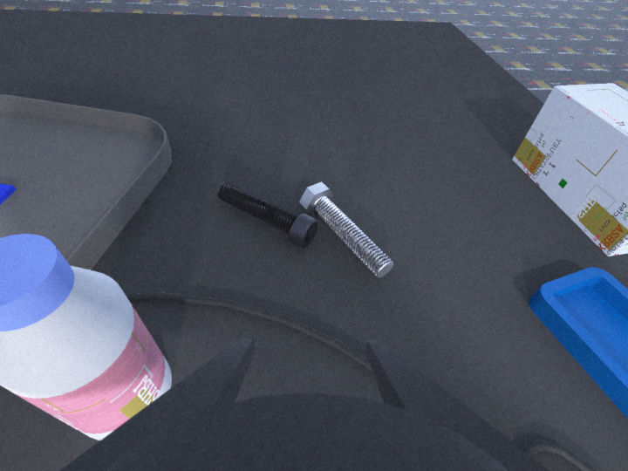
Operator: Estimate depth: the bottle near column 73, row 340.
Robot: ~0.12m
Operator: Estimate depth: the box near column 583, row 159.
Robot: ~0.29m
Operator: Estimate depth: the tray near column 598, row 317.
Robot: ~0.24m
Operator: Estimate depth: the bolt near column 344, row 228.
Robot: ~0.26m
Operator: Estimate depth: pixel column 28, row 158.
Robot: ~0.32m
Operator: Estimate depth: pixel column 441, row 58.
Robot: ~0.55m
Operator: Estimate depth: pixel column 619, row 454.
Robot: ~0.19m
